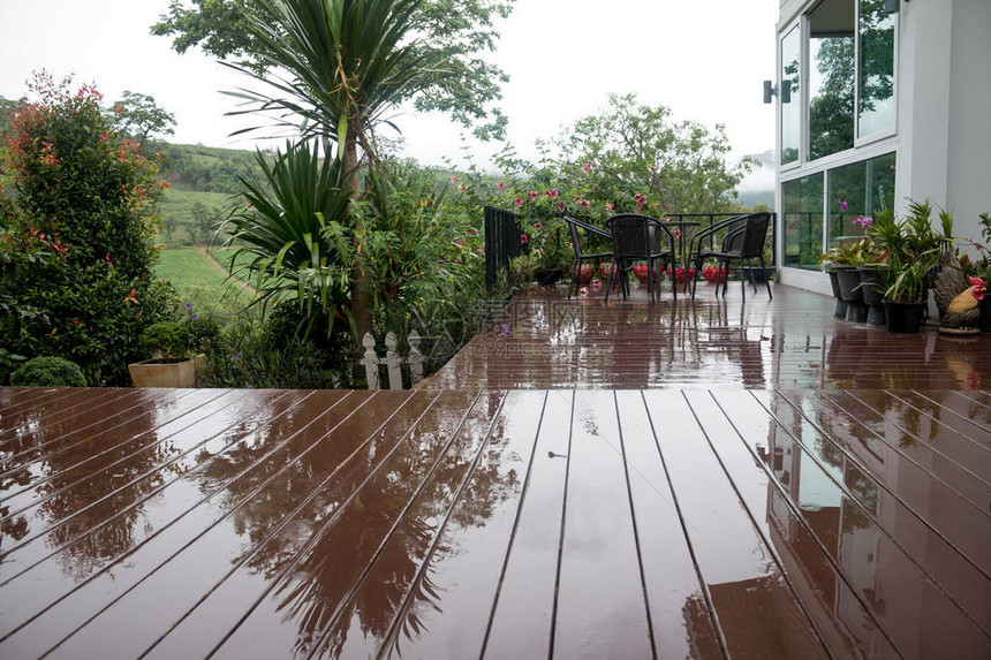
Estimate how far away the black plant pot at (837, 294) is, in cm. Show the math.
Endpoints: (834, 267), (841, 319)
Actual size ~ 39.1 cm
Apparent size = sqrt((841 - 834)**2 + (319 - 267)**2) = 52 px
Focal length ~ 730 px
Distance from the camera = focal length * actual size / apparent size = 730 * 39.1 / 52 = 548.9 cm
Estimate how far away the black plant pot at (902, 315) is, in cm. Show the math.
Endpoints: (885, 317), (924, 317)
Actual size ~ 24.5 cm
Apparent size = 924 - 885 = 39 px
Distance from the camera = focal length * actual size / apparent size = 730 * 24.5 / 39 = 458.6 cm
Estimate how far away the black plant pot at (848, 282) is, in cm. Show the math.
Endpoints: (847, 266), (851, 303)
Actual size ~ 26.6 cm
Apparent size = sqrt((851 - 847)**2 + (303 - 266)**2) = 37 px
Distance from the camera = focal length * actual size / apparent size = 730 * 26.6 / 37 = 524.8 cm
